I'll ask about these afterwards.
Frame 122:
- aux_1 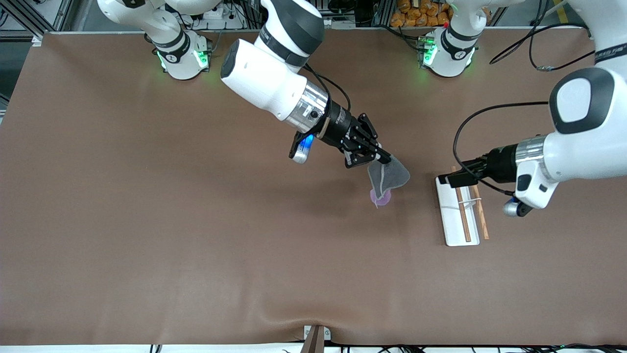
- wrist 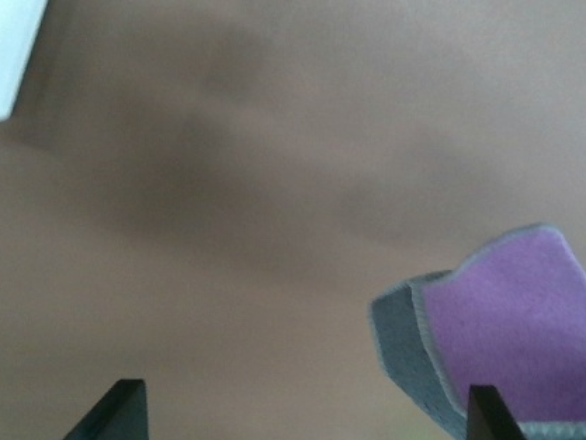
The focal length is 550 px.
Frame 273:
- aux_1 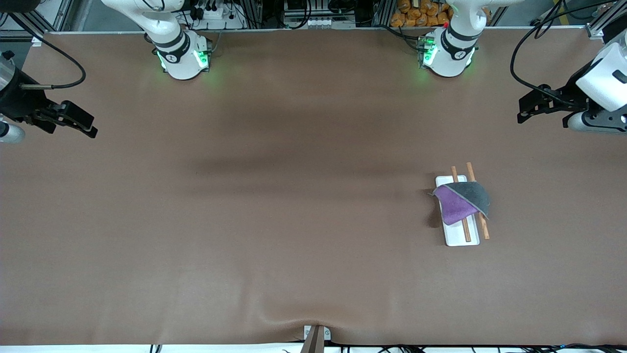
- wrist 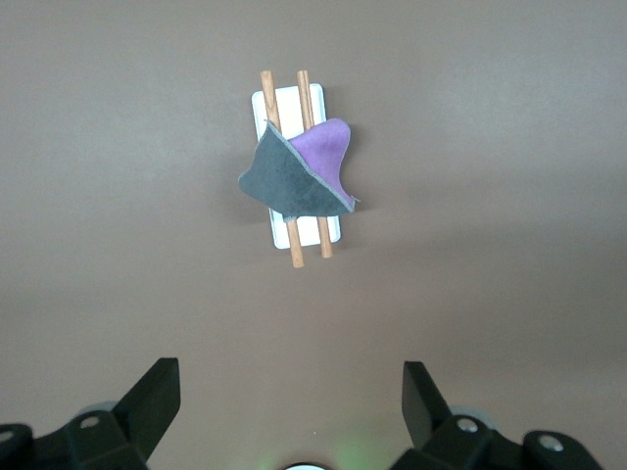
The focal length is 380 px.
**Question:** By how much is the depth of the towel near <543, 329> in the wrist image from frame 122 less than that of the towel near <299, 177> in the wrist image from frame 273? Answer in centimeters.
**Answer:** 22.7 centimetres.

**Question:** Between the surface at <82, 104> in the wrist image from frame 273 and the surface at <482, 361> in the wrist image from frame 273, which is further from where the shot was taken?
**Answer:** The surface at <482, 361> in the wrist image from frame 273.

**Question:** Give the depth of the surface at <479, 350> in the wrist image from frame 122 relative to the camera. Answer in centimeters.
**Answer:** 24.0 centimetres.

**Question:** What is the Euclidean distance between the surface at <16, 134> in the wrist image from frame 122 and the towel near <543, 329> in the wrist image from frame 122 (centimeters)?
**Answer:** 38.1 centimetres.

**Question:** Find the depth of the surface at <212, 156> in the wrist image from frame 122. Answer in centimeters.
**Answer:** 46.7 centimetres.

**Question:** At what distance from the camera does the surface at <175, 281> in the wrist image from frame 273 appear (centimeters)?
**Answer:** 62.4 centimetres.

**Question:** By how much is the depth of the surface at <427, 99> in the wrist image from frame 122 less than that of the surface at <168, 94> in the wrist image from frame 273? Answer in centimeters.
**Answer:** 8.0 centimetres.

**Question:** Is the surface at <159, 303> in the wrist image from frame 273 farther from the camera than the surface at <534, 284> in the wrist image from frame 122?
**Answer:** Yep.

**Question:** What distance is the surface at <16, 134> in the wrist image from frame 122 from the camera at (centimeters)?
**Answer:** 41.8 centimetres.

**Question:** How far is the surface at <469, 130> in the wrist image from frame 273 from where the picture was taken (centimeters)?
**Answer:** 58.5 centimetres.

